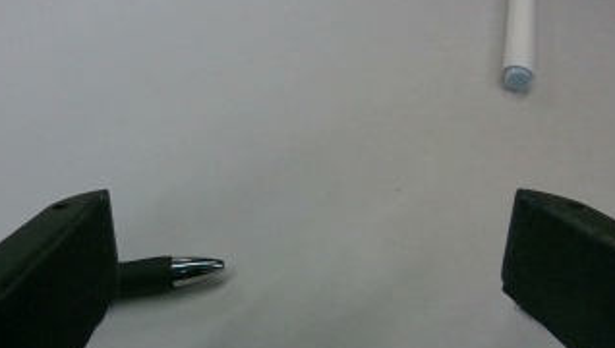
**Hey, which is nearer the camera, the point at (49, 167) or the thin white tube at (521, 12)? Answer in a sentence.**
In this photo, of the point at (49, 167) and the thin white tube at (521, 12), the one closer to the camera is the point at (49, 167).

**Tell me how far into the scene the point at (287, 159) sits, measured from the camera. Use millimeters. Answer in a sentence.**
From the viewpoint of this photo, the point at (287, 159) is 173 millimetres away.

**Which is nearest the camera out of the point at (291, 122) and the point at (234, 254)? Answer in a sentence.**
In this photo, of the point at (291, 122) and the point at (234, 254), the one closer to the camera is the point at (234, 254).

